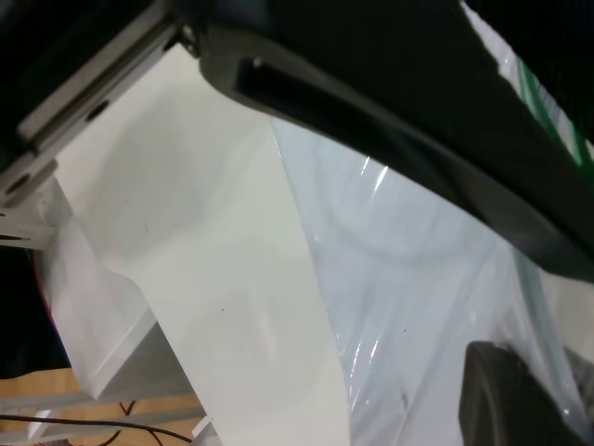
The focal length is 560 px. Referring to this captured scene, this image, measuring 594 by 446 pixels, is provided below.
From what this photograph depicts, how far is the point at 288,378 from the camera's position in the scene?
352 millimetres

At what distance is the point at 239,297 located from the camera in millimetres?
386

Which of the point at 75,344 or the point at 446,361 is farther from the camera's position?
the point at 75,344

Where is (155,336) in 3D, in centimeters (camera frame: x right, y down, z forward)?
(-22.9, 18.3, 95.2)

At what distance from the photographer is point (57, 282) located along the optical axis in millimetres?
1114

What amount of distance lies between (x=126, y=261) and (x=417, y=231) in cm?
26.1

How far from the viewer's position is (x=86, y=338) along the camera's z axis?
3.361 feet

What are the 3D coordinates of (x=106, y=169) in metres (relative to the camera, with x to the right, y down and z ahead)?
(-0.165, -0.052, 0.505)

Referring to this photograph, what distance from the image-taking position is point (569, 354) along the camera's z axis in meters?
0.252

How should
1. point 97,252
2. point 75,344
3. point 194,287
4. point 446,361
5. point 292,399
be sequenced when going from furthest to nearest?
point 75,344 → point 97,252 → point 194,287 → point 292,399 → point 446,361

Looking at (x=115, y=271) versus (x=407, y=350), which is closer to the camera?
(x=407, y=350)

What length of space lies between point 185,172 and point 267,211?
0.309ft

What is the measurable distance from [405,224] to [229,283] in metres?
0.139

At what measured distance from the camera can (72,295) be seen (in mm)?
1073

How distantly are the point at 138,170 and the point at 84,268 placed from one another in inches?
25.62

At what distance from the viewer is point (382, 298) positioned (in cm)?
31.8

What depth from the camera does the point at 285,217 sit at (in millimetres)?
370

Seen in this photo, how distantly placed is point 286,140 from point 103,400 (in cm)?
79.2

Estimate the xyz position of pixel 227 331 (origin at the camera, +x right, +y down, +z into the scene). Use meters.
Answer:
(-0.044, 0.071, 0.389)

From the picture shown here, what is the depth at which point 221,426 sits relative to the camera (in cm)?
38.0

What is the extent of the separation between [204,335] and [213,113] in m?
0.165

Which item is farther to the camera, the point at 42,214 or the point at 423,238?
the point at 42,214

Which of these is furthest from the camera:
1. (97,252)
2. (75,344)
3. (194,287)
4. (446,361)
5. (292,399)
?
(75,344)
